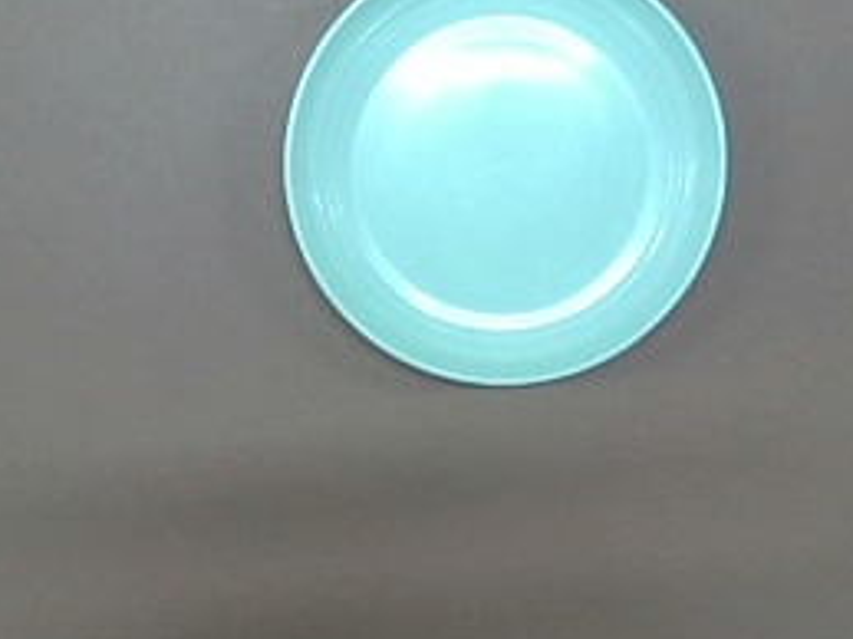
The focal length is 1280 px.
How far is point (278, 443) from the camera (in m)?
0.606
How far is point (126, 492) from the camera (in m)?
0.607
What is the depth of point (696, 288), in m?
0.604
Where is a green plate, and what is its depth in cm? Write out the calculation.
Pixel: (508, 120)
Opposite edges: (349, 319), (661, 7)
Apparent size = sqrt((661 - 349)^2 + (319 - 7)^2) = 441 px
True size ≈ 19.6 cm
Distance from the camera = focal length * true size / apparent size = 1280 * 19.6 / 441 = 56.9 cm
